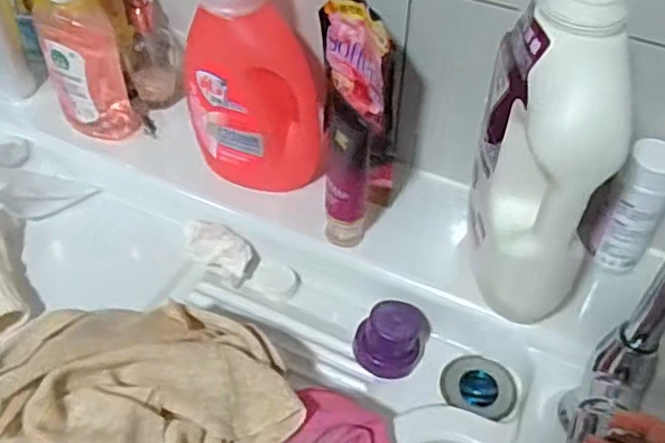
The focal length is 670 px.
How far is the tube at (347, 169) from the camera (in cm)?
61.3
